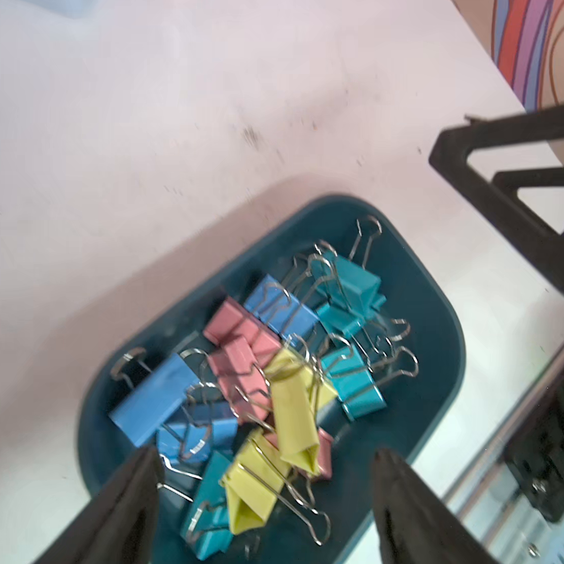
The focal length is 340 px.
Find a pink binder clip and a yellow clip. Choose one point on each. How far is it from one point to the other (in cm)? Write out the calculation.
Pink binder clip: at (232, 322), depth ~ 25.0 cm
Yellow clip: at (258, 463), depth ~ 22.8 cm
Offset in the image plane ~ 8.8 cm
Depth offset = 25.0 - 22.8 = 2.2 cm
Total distance = sqrt(offset in the image plane**2 + depth offset**2) = sqrt(8.8**2 + 2.2**2) = 9.1 cm
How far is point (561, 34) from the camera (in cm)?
44.4
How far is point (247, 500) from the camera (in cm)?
21.8
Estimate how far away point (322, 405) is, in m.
0.258
